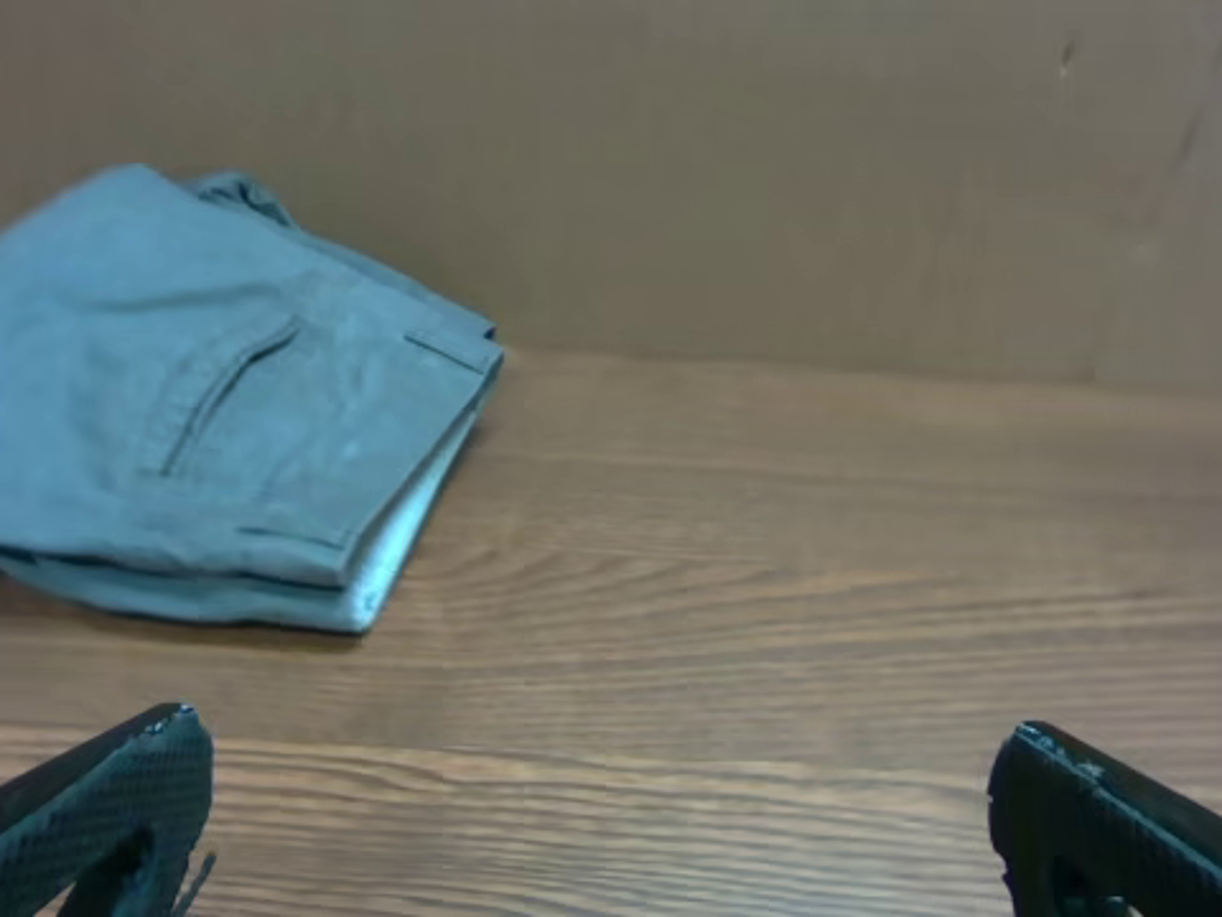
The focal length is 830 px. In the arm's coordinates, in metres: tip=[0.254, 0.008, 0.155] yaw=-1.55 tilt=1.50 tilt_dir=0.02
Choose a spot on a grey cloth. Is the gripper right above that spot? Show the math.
Grey cloth: pixel (151, 421)
Spot straight below the gripper: below the image
Error right in the image ≈ -0.196 m
Error up in the image ≈ 0.256 m
Image right, in the arm's axes = (cos(yaw), sin(yaw)) = (cos(-1.55), sin(-1.55)) = (0.021, -1.000)
Image up, in the arm's axes = (-sin(yaw), cos(yaw)) = (1.000, 0.021)
Move = error right · image right + error up · image up = -0.196 · (0.021, -1.000) + 0.256 · (1.000, 0.021) = (0.252, 0.201) m
Goal = tip + move = (0.254, 0.008) + (0.252, 0.201) = (0.506, 0.209) m
Length of the move = √(0.252² + 0.201²) = 0.322 m
Lined up (within 0.02 m)? 0.322 ≥ 0.02, so no
